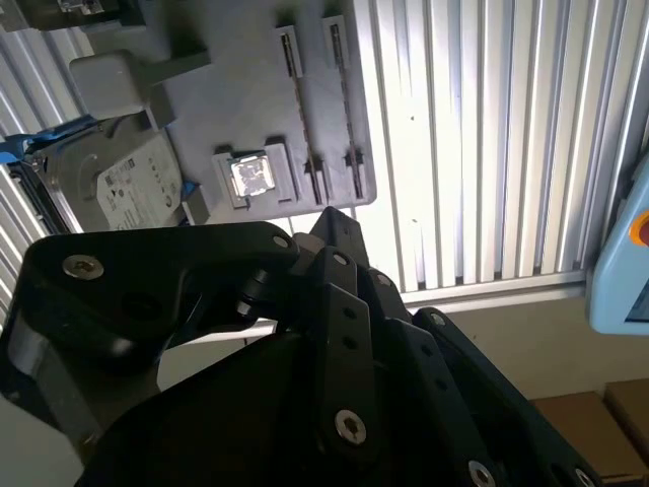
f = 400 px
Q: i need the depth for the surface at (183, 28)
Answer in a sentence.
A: Looking through the camera, the surface at (183, 28) is about 306 millimetres away.
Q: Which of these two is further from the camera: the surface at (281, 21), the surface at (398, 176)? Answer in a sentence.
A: In terms of distance to the camera, between the surface at (281, 21) and the surface at (398, 176) the larger belongs to the surface at (398, 176).
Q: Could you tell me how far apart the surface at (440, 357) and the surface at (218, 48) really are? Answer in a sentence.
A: Going straight from the surface at (440, 357) to the surface at (218, 48) covers 304 millimetres.
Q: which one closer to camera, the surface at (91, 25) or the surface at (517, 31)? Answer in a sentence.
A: Of the surface at (91, 25) and the surface at (517, 31), the shallower in depth is the surface at (91, 25).
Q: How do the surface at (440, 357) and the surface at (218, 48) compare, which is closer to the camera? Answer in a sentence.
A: Of the surface at (440, 357) and the surface at (218, 48), the camera is closer to the surface at (440, 357).
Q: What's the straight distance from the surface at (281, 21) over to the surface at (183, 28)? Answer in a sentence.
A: The actual distance between the surface at (281, 21) and the surface at (183, 28) is close to 77 millimetres.
